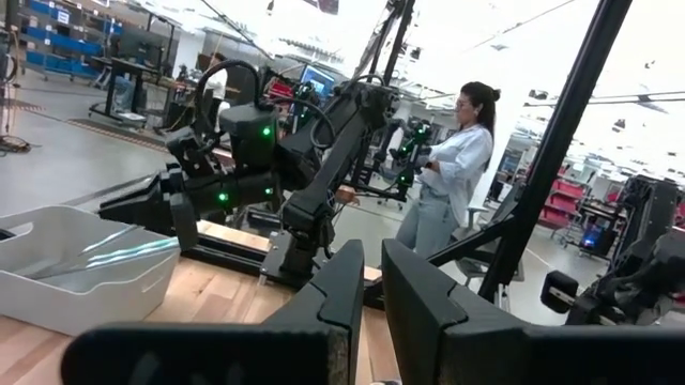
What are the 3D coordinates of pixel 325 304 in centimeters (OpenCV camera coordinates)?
(-0.4, 2.0, 6.5)

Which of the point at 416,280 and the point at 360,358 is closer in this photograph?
the point at 416,280

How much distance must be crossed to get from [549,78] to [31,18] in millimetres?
6357

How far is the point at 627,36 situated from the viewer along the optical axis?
340.5cm

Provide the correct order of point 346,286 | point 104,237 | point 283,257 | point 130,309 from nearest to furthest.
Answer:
point 346,286, point 130,309, point 104,237, point 283,257

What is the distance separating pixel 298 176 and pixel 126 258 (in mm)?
242

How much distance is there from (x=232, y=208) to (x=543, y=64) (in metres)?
4.515

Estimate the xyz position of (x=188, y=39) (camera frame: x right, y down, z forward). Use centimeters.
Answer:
(-206.5, -207.7, 455.8)

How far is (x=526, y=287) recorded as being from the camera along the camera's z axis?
290.9cm

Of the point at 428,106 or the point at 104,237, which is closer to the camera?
the point at 104,237

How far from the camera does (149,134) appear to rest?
5054mm

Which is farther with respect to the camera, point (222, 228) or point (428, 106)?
point (428, 106)

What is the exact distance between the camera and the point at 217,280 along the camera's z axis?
1.879ft

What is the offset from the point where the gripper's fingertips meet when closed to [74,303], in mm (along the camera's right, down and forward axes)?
(-297, 95, 254)

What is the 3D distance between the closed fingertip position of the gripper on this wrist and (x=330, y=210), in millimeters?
494

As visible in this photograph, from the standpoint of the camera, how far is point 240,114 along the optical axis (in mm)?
418

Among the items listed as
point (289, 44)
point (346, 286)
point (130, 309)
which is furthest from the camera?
point (289, 44)

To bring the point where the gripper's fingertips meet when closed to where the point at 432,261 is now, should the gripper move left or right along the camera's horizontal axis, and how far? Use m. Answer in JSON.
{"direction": "right", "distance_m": 0.149}

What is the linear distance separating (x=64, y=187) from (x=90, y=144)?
5.109 feet

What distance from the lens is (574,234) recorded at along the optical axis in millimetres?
4605

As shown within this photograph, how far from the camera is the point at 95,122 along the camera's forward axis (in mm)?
4823

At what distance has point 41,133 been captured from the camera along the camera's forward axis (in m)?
3.855

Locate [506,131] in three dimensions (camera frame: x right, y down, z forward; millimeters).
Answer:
(1969, -787, 4198)

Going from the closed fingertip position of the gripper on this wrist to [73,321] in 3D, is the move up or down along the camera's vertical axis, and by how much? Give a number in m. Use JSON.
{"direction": "down", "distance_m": 0.117}

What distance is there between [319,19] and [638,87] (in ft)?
12.319

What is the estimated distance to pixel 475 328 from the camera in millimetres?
55

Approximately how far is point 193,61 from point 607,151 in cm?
540.3
